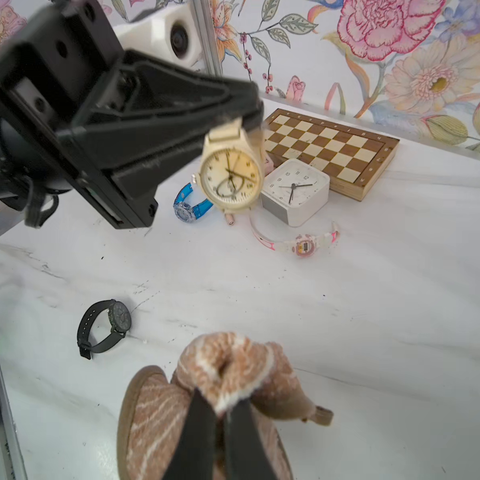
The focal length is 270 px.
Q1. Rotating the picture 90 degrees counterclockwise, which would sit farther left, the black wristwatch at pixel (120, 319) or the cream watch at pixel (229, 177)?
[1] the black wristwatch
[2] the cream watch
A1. [2] the cream watch

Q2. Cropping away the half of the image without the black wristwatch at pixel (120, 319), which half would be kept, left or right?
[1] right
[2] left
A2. [2] left

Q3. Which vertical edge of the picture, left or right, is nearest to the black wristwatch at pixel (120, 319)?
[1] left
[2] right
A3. [1] left

